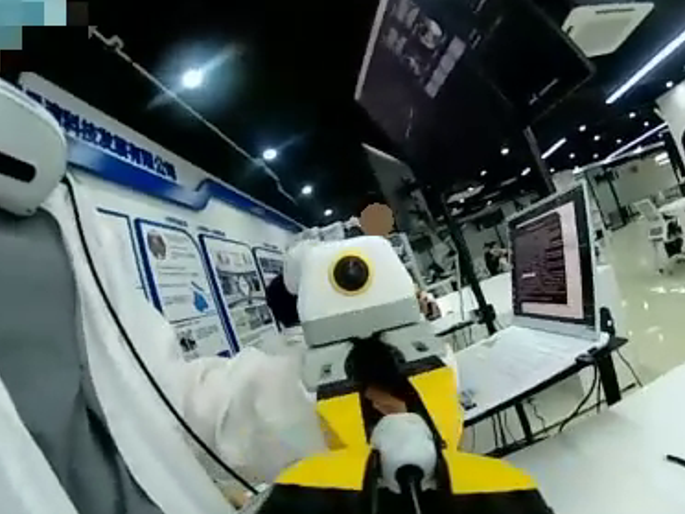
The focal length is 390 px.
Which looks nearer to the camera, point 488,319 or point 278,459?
point 278,459

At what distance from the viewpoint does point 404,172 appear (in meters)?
1.633

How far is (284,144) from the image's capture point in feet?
11.788

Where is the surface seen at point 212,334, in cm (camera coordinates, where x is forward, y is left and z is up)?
(226.1, 80.9, -45.7)

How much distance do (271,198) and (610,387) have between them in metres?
3.837

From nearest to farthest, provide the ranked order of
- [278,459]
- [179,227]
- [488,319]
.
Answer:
[278,459], [488,319], [179,227]

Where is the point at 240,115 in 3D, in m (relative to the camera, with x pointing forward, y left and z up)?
(2.973, 0.870, 1.154)

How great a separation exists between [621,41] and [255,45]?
3.005m

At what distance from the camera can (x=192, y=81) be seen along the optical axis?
2433 millimetres

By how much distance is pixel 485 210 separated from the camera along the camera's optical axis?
4.139m

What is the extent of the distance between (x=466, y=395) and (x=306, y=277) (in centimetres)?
40.3

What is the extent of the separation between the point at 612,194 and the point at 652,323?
2724 millimetres

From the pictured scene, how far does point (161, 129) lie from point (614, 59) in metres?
4.513

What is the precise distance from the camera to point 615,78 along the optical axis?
3.444 metres

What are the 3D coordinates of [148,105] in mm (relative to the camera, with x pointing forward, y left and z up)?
(2380, 1427, 1068)

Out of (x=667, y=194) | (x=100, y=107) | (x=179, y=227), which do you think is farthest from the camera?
(x=667, y=194)

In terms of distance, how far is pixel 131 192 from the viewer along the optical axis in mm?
2106

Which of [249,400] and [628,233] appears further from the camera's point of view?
[628,233]

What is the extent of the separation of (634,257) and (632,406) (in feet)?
15.283

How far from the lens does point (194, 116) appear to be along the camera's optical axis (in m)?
2.779

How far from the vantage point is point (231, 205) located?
334.9cm

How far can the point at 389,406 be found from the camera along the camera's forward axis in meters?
0.207

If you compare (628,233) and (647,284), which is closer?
(647,284)
